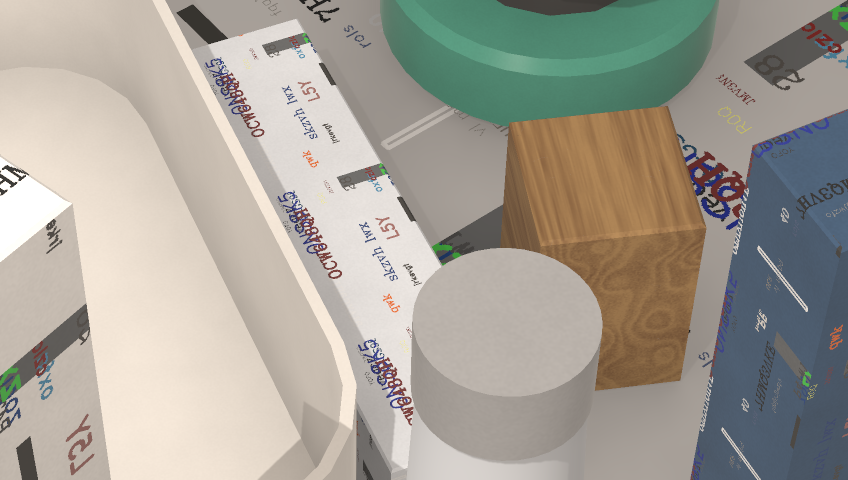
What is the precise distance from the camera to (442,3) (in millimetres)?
801

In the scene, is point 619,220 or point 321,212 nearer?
point 619,220

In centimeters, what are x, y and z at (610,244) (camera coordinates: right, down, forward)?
(5.4, 0.1, 68.4)

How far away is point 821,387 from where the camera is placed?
0.584 meters

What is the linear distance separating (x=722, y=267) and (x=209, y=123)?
18.0 cm

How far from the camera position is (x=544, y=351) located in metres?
0.368

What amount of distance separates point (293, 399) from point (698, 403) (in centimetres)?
12.7

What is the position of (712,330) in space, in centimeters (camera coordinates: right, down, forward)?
(9.2, 2.9, 75.6)

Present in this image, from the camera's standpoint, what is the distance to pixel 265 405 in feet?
2.392

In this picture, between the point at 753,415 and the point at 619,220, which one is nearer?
the point at 753,415

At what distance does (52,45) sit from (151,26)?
0.077 meters

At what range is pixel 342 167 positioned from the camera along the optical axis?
0.746 metres

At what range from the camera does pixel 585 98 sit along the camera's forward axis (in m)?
0.795

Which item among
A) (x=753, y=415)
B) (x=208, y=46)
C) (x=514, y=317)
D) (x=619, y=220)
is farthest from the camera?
(x=208, y=46)

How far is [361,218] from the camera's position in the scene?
732mm

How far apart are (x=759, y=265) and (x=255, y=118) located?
0.749 ft

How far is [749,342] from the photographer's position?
60.2cm
